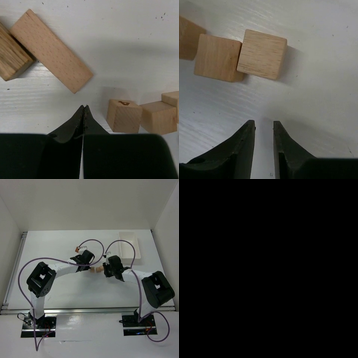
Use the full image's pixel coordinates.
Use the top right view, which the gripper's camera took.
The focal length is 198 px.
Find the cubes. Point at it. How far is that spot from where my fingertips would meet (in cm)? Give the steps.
Where the fingertips would meet: pixel (263, 125), depth ≈ 14.9 cm
Cubes: pixel (217, 57), depth ≈ 13.8 cm
Ahead = object depth − fingertip depth = 13.8 − 14.9 = -1.1 cm
Right of the fingertips ≈ -3.2 cm
Down from the fingertips ≈ -4.9 cm
Straight-line distance = √(ahead² + right² + down²) = √((-1.1)² + (-3.2)² + (-4.9)²) = 6.0 cm
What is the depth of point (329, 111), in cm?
16.4
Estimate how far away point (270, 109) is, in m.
0.169
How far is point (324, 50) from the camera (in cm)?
15.9
